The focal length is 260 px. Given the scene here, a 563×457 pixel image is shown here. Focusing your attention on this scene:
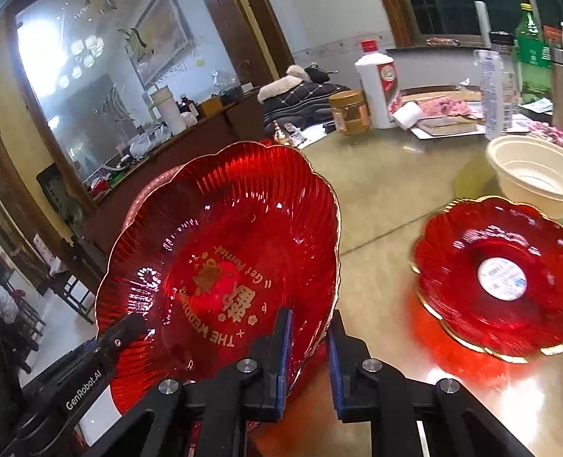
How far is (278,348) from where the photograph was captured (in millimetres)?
86

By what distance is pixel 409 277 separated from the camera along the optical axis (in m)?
0.23

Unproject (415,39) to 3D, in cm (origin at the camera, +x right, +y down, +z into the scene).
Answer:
(78.0, -120.9, 112.4)

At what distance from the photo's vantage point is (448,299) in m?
0.15

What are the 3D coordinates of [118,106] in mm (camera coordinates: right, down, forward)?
(-810, -609, 985)

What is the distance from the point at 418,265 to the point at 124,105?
1.38 m

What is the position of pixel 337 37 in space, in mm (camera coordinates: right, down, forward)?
(339, -1329, 1396)

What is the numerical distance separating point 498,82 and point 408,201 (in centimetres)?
26.0

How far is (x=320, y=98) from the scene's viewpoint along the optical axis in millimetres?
617

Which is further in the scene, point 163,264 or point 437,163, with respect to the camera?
point 437,163

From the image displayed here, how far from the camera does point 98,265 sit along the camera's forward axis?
0.94m

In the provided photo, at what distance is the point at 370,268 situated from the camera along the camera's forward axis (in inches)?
10.09

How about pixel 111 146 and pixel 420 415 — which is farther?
pixel 111 146

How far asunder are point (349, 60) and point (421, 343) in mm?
1840

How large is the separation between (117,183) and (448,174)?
1.16 metres

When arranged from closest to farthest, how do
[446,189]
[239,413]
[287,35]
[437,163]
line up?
[239,413] → [446,189] → [437,163] → [287,35]

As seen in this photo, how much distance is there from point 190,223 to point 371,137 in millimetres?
416

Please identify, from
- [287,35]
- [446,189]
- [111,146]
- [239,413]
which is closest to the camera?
[239,413]

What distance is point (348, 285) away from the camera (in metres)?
0.25

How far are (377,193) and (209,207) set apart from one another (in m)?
0.23

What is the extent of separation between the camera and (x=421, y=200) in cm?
30.3

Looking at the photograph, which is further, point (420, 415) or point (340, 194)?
point (340, 194)

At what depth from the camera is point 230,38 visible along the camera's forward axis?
52.52 inches
